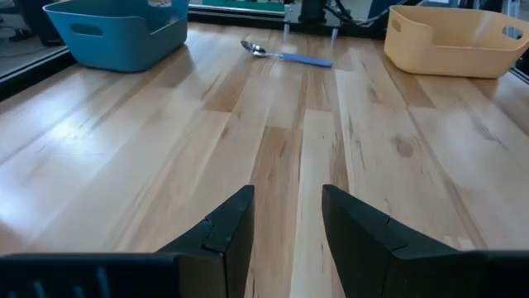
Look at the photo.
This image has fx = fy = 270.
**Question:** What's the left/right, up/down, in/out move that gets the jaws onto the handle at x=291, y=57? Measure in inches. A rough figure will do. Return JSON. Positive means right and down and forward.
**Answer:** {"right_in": 1, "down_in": -2, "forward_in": 16}

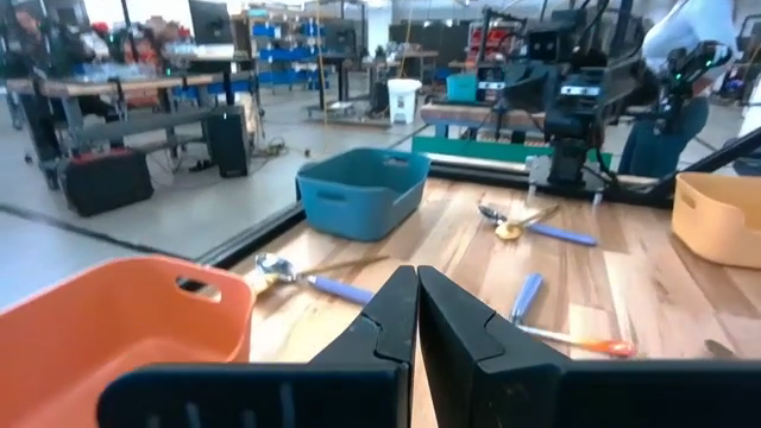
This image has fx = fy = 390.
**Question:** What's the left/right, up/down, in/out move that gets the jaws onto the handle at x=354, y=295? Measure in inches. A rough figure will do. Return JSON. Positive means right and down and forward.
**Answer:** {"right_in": -2, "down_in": 6, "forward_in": 10}

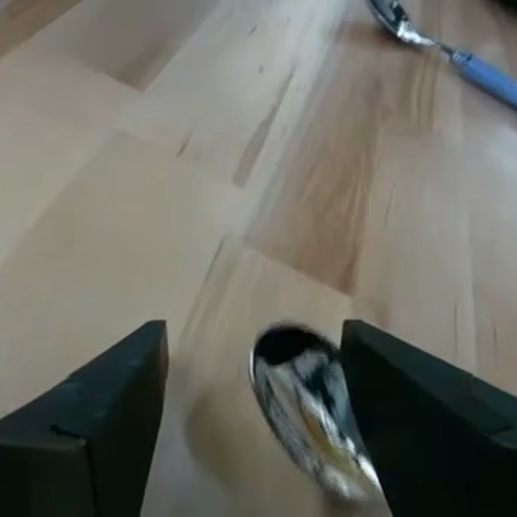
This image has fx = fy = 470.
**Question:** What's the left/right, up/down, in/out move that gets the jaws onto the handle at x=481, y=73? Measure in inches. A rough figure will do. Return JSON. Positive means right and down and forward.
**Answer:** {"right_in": 6, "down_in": -3, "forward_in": 7}

